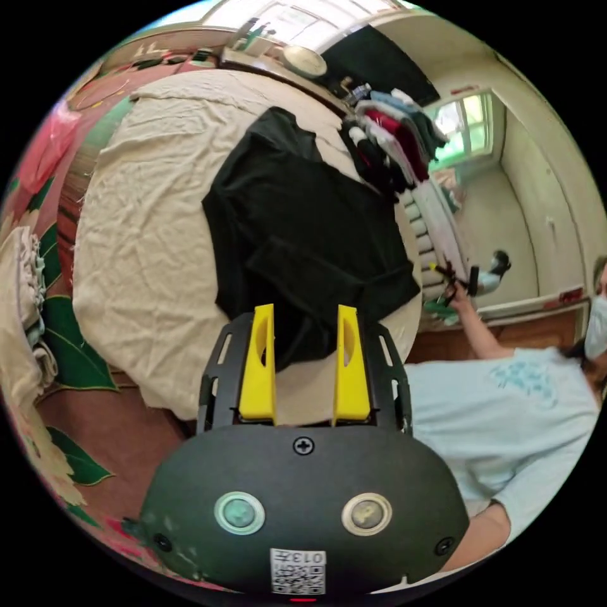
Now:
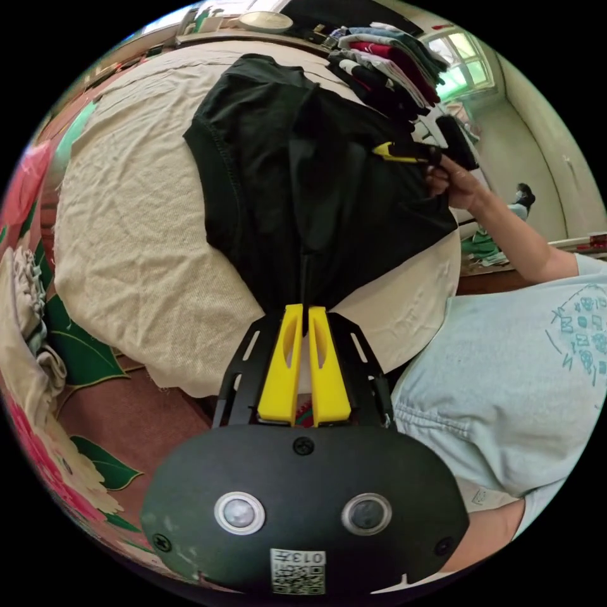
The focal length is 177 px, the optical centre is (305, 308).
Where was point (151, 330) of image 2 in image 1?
[159, 366]
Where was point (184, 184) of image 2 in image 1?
[197, 254]
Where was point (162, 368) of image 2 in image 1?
[164, 396]
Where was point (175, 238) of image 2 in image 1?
[186, 301]
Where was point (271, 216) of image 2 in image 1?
[259, 296]
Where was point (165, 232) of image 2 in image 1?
[179, 295]
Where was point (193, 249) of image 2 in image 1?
[200, 312]
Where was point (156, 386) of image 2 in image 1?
[144, 404]
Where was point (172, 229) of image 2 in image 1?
[185, 294]
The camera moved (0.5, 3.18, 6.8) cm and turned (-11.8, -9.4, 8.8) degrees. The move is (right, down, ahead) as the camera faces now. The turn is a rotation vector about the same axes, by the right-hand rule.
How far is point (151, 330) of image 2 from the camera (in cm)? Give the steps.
Match in image 1: (159, 366)
Lens distortion: too large to triangulate
Depth ≈ 10.9 cm
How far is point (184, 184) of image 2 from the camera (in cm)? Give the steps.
Match in image 1: (197, 254)
Lens distortion: too large to triangulate
Depth ≈ 12.0 cm
